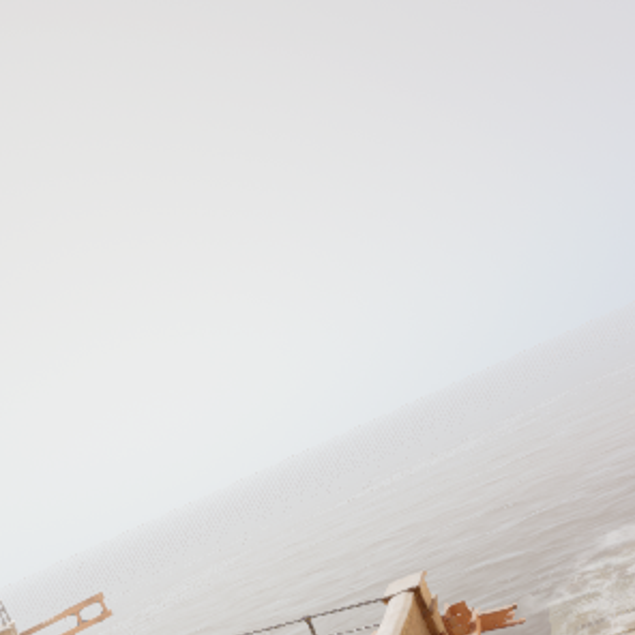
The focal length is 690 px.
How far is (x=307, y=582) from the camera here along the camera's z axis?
5728 cm

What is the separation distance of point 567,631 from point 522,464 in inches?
1834

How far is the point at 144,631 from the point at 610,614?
6021 centimetres

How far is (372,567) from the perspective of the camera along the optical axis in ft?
170

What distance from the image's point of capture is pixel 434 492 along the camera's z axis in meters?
75.4

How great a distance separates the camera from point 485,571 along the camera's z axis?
1471 inches

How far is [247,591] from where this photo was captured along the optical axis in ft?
218

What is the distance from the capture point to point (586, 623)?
74.9 ft

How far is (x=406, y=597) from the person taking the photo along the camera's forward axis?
776 centimetres

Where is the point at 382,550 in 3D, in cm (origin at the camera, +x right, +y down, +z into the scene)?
(578, 2033, 5645)

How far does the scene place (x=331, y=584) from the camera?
171 ft

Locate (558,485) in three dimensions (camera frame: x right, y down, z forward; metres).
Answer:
(18.87, 13.26, 50.62)

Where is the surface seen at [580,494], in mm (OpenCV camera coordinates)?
(18381, 12450, 45109)

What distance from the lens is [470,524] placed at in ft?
168
